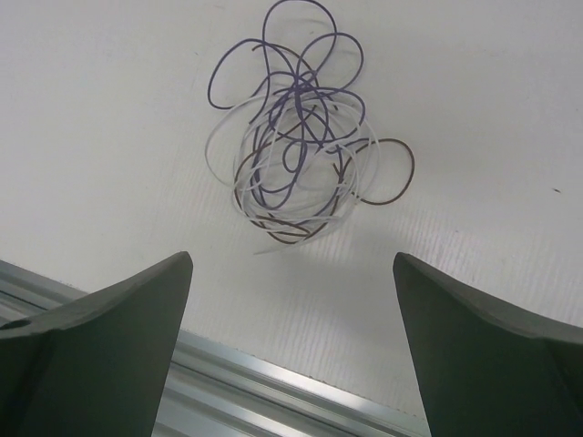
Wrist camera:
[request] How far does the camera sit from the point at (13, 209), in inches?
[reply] 13 in
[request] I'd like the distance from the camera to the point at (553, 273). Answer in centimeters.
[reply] 25 cm
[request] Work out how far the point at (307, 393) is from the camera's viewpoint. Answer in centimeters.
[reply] 28 cm
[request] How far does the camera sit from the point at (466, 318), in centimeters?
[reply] 9 cm
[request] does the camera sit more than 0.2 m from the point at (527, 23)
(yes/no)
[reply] yes
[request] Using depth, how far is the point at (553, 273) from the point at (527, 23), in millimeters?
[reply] 191 mm
